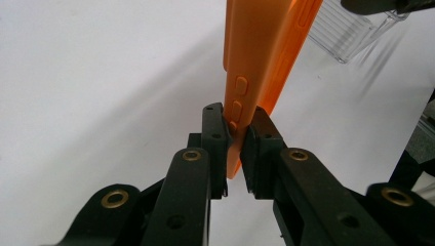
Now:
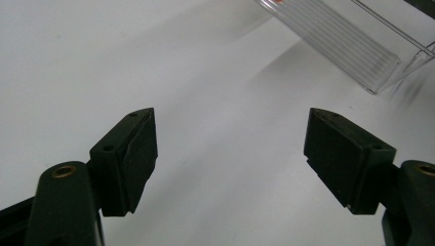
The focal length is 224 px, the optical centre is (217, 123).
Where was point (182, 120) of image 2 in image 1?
[143, 103]
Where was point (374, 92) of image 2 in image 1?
[344, 61]
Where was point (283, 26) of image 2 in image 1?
out of view
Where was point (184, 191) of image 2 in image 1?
[148, 173]
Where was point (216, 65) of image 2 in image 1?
[178, 42]
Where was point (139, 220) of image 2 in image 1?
hidden
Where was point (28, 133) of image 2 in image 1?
out of view
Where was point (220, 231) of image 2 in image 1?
hidden
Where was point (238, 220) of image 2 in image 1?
hidden
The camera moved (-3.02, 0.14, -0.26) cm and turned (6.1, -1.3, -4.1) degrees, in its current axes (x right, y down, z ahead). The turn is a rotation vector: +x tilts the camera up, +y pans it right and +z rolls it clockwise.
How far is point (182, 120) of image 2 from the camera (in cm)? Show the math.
Match in image 1: (143, 103)
Lens distortion: small
Without the rotation = (143, 103) rotated by (-6.1, 1.3, 4.1) degrees = (150, 122)
Parallax in x = 150 - 182 = -32 px
Pixels from centre = 150 - 217 = -67 px
Depth = (focal length · move right - pixels from centre · move ahead) / parallax = (224 · (-3.02) - (-67) · (-0.26)) / (-32) = (-676.48 - 17.42) / (-32) = -693.9 / (-32) = 21.7 cm
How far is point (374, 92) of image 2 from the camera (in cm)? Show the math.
Match in image 1: (344, 61)
Lens distortion: small
Without the rotation = (344, 61) rotated by (-6.1, 1.3, 4.1) degrees = (351, 95)
Parallax in x = 351 - 374 = -23 px
Pixels from centre = 351 - 217 = 134 px
Depth = (focal length · move right - pixels from centre · move ahead) / parallax = (224 · (-3.02) - 134 · (-0.26)) / (-23) = (-676.48 - (-34.84)) / (-23) = -641.64 / (-23) = 27.9 cm
